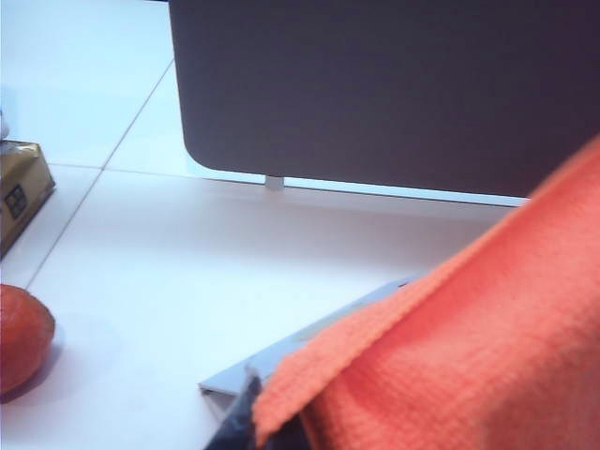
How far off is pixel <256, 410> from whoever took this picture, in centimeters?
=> Approx. 8.4 cm.
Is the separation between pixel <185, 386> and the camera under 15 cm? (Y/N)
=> N.
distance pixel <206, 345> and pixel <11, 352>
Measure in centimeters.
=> Approx. 12.9 cm.
